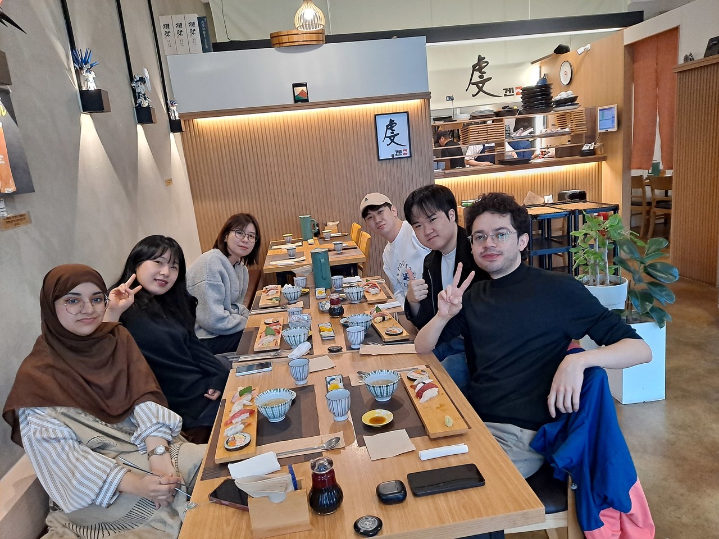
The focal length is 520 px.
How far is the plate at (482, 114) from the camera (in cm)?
641.6
